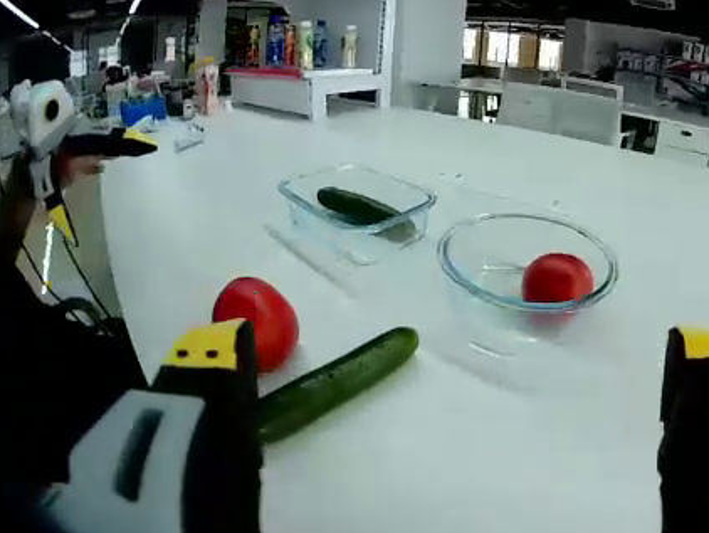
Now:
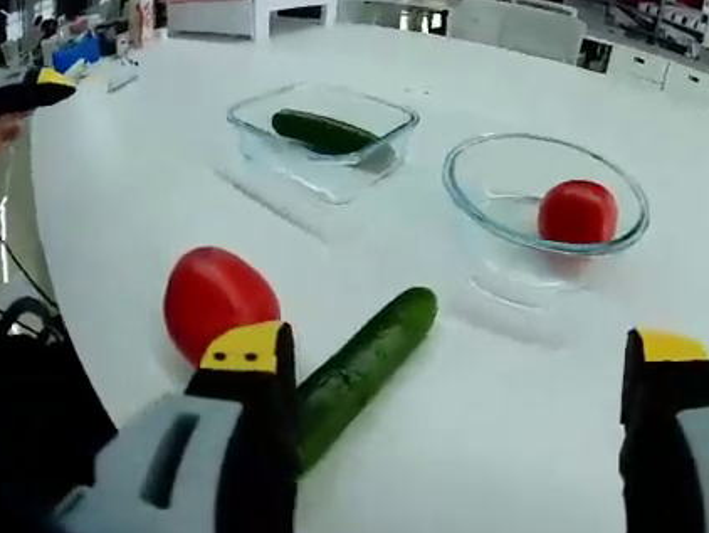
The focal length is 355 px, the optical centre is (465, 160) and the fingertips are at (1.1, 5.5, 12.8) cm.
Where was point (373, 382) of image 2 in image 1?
[353, 386]
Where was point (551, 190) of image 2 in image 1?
[533, 262]
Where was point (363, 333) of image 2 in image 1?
[354, 352]
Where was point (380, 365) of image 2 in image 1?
[361, 373]
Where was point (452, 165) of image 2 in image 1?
[447, 241]
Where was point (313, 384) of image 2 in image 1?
[307, 377]
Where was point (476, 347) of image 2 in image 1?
[447, 379]
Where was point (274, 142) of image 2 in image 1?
[315, 211]
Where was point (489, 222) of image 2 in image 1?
[468, 285]
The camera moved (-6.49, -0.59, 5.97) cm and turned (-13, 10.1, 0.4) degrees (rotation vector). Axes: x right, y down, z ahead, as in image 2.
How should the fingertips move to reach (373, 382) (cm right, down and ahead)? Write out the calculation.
Match in image 1: (353, 386)
Lens distortion: too large to triangulate
Estimated depth ≈ 15.1 cm
Right of the camera ≈ -4.7 cm
Down from the camera ≈ 11.3 cm
From the fingertips = (right, down, depth) - fingertips = (-4.7, 11.3, 15.1) - (1.1, 5.5, 12.8) = (-5.8, 5.8, 2.3) cm
Between the fingers? no
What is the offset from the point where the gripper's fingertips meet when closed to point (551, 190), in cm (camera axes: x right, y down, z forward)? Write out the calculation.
Match in image 1: (533, 262)
Lens distortion: small
Corrected for the turn = (533, 262) rotated by (13, -10.1, -0.4) degrees = (468, 177)
Parallax in x = 468 - 551 = -83 px
Pixels from centre = 468 - 465 = 3 px
Depth = (focal length · move right - pixels from centre · move ahead) / parallax = (355 · (-6.49) - 3 · 5.97) / (-83) = (-2303.95 - 17.91) / (-83) = -2321.86 / (-83) = 28.0 cm
Right of the camera ≈ 7.0 cm
Down from the camera ≈ 2.4 cm
From the fingertips = (right, down, depth) - fingertips = (7.0, 2.4, 28.0) - (1.1, 5.5, 12.8) = (5.9, -3.1, 15.2) cm
Between the fingers? no
